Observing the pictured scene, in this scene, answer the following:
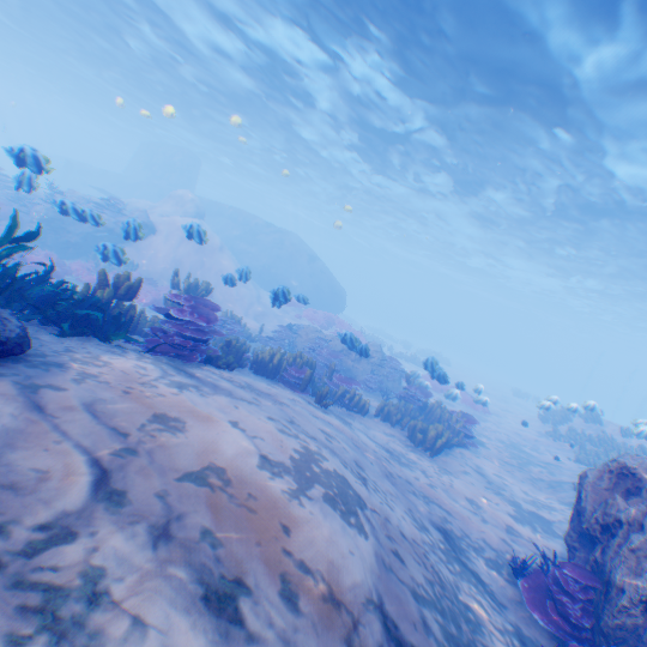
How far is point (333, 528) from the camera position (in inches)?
135

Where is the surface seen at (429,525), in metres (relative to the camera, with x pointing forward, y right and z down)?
(6.23, 1.74, 3.28)

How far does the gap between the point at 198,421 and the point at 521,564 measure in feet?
18.3

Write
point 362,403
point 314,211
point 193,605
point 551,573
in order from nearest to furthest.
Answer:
point 193,605
point 551,573
point 362,403
point 314,211

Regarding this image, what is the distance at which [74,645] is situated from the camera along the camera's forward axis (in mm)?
1694

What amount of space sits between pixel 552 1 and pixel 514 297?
58779 mm

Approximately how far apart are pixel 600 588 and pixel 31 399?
7.21 m

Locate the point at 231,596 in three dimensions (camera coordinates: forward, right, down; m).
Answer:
(2.28, -0.53, 1.59)

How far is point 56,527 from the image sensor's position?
2186 millimetres

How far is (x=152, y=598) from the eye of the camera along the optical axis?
6.66 feet

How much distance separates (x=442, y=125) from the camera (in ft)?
60.6

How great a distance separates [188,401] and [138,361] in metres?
1.58

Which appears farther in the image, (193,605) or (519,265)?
(519,265)

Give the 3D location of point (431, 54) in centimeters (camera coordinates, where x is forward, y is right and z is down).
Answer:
(1392, 403, -996)

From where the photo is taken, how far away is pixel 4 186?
21.0 meters

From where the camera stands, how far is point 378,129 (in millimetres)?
21833

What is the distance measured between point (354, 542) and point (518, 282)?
52.3 m

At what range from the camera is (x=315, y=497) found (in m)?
3.76

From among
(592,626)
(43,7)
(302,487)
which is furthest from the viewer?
(43,7)

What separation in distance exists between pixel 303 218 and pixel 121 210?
48661 millimetres

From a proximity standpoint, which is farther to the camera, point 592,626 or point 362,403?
point 362,403

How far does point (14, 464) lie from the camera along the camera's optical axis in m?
2.52

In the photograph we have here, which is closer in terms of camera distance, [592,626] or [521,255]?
[592,626]
